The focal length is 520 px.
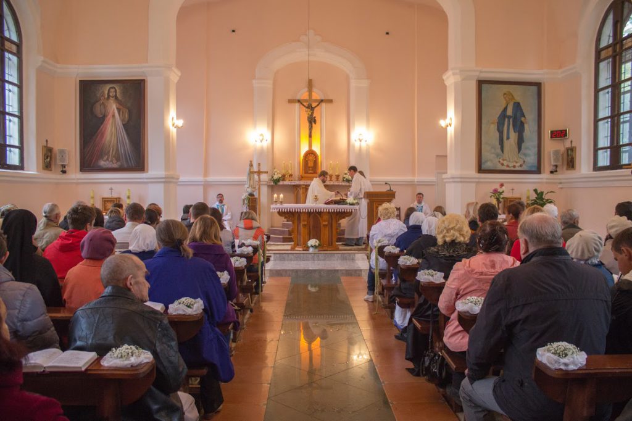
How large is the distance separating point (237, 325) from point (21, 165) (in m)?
7.04

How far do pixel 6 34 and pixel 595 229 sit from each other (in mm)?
11028

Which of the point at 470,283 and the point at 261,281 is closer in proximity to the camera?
the point at 470,283

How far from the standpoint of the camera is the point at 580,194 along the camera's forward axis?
1002 centimetres

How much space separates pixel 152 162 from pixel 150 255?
581 centimetres

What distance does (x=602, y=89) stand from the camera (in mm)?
9680

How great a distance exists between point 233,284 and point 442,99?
39.6ft

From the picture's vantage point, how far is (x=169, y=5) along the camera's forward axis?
34.0 ft

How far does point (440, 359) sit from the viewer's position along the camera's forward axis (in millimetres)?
3994

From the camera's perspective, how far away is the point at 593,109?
32.4 ft

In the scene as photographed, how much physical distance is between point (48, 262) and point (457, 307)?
274 centimetres

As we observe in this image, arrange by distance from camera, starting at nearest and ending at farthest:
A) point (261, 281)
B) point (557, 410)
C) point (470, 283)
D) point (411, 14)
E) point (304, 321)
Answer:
point (557, 410), point (470, 283), point (304, 321), point (261, 281), point (411, 14)

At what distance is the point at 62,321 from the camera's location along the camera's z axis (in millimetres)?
3090

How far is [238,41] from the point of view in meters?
15.1

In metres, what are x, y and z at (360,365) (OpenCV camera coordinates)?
(0.41, 1.45, 4.86)

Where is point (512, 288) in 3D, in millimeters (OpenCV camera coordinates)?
(915, 364, 2408)

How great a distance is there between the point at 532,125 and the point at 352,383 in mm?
8115

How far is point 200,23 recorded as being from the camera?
1492cm

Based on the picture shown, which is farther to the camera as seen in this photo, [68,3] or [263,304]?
[68,3]

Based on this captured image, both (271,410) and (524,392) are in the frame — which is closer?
(524,392)

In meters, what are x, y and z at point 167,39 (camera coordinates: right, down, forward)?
(-2.96, -3.40, 10.31)

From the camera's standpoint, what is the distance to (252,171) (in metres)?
14.3

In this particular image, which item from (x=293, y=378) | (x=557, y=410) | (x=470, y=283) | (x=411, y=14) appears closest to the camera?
(x=557, y=410)
